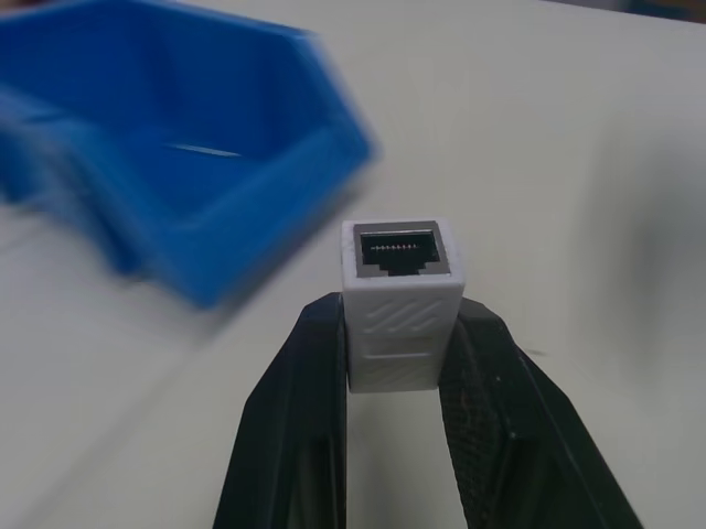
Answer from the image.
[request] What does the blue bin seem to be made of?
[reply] Plastic, by the look of it
[request] What's the z-distance of the spot at pixel column 609, row 302 from the camera? Answer in mm. Format: JSON
[reply] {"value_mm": 184}
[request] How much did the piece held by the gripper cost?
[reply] Can't tell from the photo
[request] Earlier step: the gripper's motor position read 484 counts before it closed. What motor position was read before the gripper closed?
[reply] 484 counts
[request] Need the farther of the spot at pixel column 426, row 277 and the spot at pixel column 624, row 351 from the camera. Format: JSON
[reply] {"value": "spot at pixel column 624, row 351"}
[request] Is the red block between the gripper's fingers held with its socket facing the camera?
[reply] The block between the fingers is white, not red, and its socket is visible to the camera.
[request] Which is the more faraway one, the spot at pixel column 31, row 225 or the small white plastic coupler block at column 399, row 309? Format: JSON
[reply] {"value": "spot at pixel column 31, row 225"}
